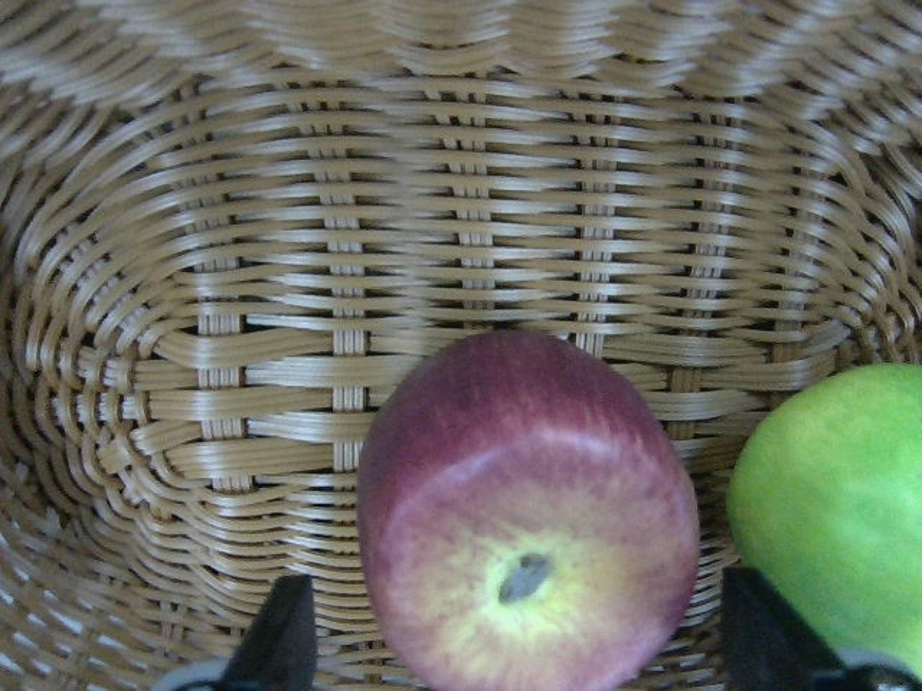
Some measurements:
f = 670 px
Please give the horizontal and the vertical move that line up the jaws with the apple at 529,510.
0.001 m to the right, 0.031 m up

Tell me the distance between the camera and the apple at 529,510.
0.125 m

